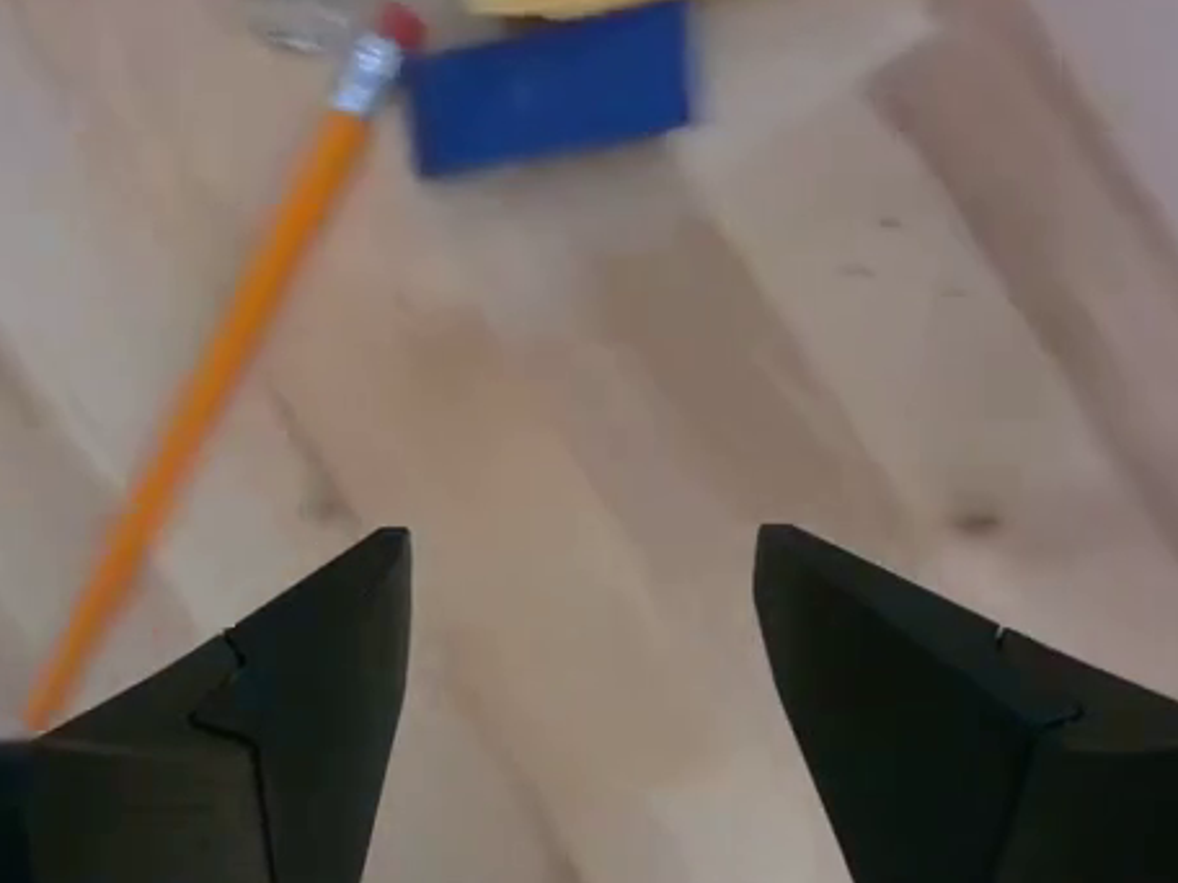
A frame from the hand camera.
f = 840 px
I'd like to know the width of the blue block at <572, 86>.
Around 2.0 centimeters, I'd say.
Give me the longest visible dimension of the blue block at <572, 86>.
Around 4.7 centimeters, longest side.
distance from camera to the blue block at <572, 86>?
It's about 13.7 centimeters away.
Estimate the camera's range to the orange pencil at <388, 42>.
I'd estimate 14.7 centimeters.
